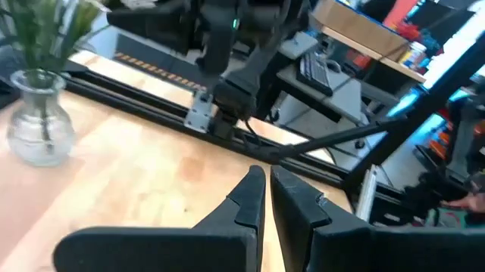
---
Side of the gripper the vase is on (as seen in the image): left
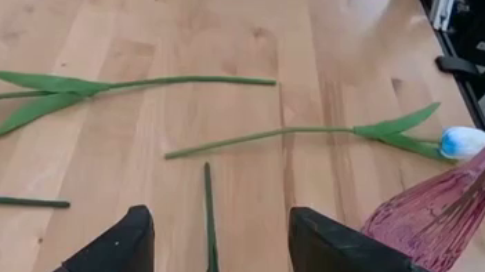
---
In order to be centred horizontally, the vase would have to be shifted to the left.
